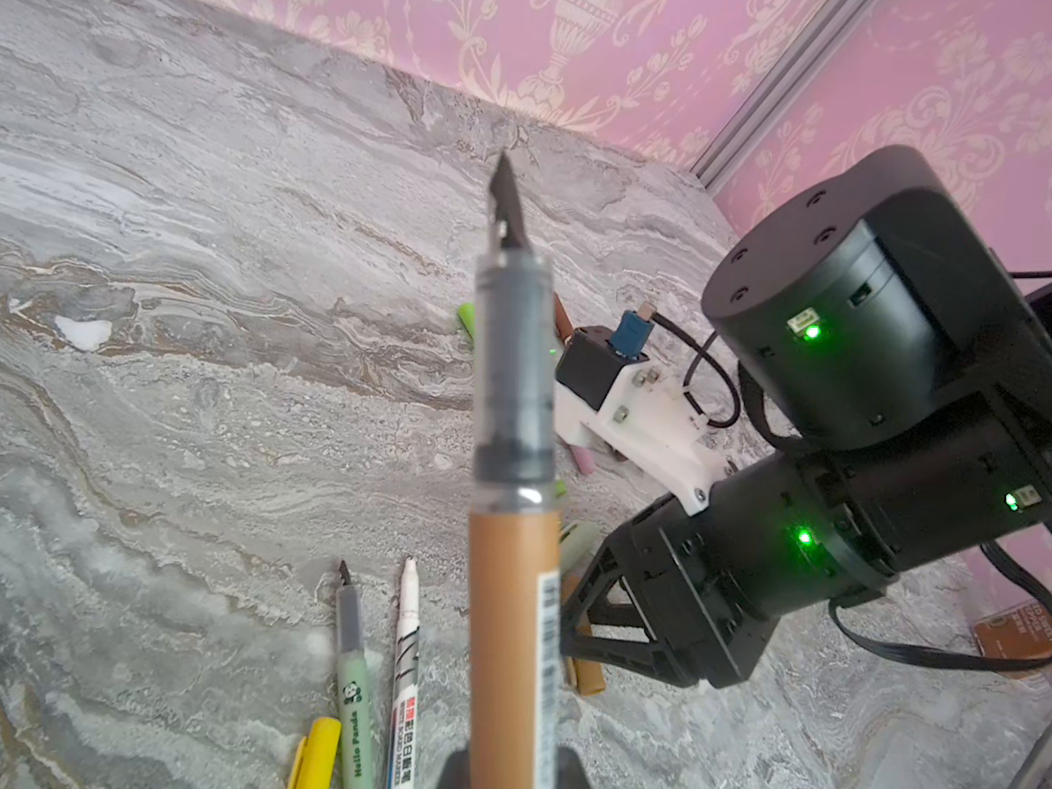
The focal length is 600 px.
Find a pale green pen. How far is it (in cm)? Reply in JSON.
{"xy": [349, 653], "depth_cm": 24.7}
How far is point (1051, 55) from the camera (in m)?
0.598
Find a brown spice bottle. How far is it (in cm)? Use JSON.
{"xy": [1016, 634], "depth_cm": 51.5}
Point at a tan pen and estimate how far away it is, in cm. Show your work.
Position in the image: (515, 520)
Edges: (470, 566), (557, 566)
Apparent size = 557 − 470 = 87 px
True size ≈ 1.0 cm
Distance = focal length × true size / apparent size = 600 × 1.0 / 87 = 6.9 cm
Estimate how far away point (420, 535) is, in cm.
30.5
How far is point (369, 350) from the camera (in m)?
0.354
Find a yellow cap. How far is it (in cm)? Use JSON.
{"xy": [314, 760], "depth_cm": 22.1}
